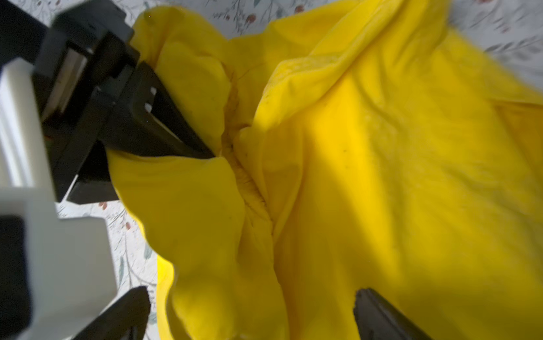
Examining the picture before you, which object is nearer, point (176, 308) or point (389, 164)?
point (176, 308)

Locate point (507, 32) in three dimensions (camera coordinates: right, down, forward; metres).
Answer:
(0.177, -0.096, 0.183)

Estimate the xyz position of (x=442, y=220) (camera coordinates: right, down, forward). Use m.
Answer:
(0.101, 0.028, 0.140)

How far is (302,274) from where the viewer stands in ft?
0.502

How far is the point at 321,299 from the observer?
0.146 m

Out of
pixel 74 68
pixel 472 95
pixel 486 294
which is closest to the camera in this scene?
pixel 74 68

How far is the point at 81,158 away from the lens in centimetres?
10.0

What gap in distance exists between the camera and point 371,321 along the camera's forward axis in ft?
0.285

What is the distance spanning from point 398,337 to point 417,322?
0.081 m

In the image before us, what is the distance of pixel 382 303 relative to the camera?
83 millimetres

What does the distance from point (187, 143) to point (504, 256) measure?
19.7 centimetres

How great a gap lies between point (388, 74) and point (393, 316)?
0.485 ft

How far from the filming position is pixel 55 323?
0.055 metres

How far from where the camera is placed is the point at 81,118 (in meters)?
0.093

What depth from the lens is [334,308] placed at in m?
0.143

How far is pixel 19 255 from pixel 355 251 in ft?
0.514

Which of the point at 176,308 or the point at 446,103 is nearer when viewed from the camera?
the point at 176,308

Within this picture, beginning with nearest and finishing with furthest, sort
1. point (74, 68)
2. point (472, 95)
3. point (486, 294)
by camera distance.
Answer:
point (74, 68), point (486, 294), point (472, 95)

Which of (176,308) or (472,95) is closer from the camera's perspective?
(176,308)

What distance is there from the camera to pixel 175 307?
98 mm

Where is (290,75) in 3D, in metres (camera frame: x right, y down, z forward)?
(0.012, -0.059, 0.150)

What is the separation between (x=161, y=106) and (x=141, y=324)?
11.4 centimetres

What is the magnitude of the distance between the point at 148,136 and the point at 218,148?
52mm
